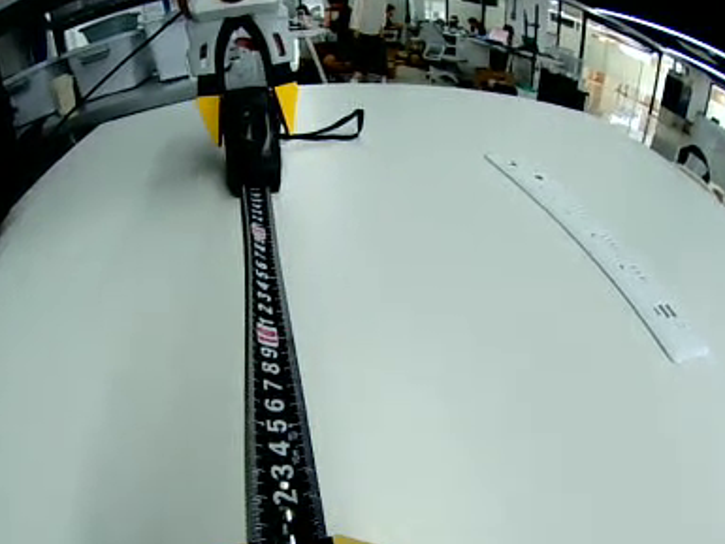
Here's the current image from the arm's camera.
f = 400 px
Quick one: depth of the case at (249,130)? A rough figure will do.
Approximately 11 in.

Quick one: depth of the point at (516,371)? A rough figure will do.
Approximately 7 in.

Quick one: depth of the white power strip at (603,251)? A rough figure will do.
Approximately 11 in.

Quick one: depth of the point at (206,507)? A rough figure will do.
Approximately 5 in.

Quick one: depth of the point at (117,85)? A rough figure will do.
Approximately 47 in.

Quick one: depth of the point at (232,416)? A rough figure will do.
Approximately 6 in.

